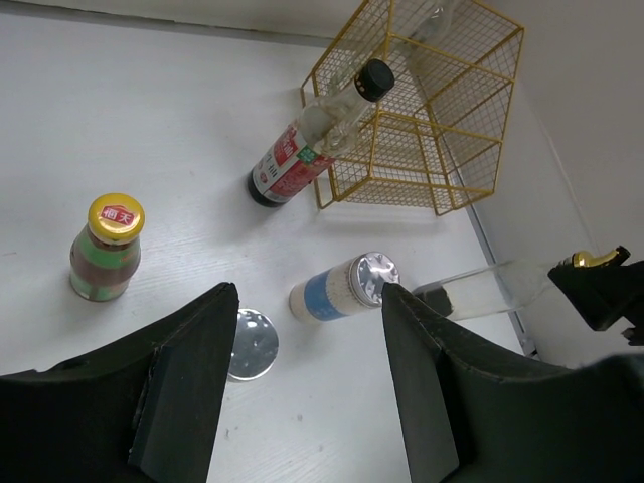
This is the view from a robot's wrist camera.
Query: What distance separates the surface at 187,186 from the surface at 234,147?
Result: 93 mm
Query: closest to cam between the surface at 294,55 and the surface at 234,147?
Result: the surface at 234,147
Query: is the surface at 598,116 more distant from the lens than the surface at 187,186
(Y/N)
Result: Y
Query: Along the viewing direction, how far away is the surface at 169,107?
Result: 501 mm
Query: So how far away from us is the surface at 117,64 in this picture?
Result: 481 mm
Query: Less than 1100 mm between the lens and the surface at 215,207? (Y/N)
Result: Y
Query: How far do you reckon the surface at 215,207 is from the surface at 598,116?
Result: 632 mm
